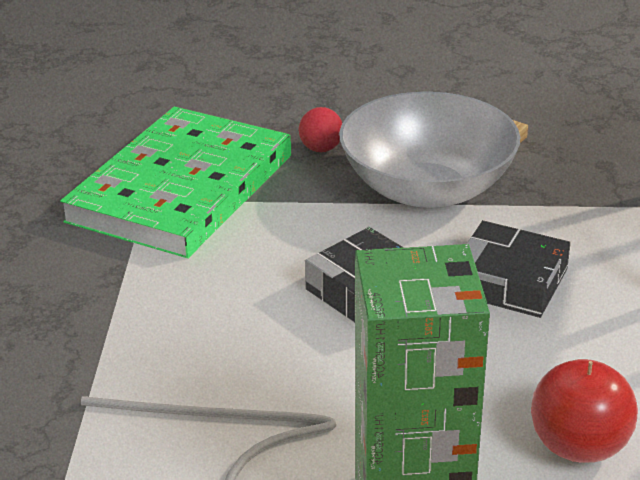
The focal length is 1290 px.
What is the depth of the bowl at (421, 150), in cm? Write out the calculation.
Actual span ~ 15.4 cm
Endpoints: (344, 150), (516, 150)
Apparent span = 516 - 344 = 172 px
Depth = focal length * actual span / apparent span = 1290 * 15.4 / 172 = 115.5 cm
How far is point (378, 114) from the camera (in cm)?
121.5
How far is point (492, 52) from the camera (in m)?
1.411
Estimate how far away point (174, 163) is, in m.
1.184
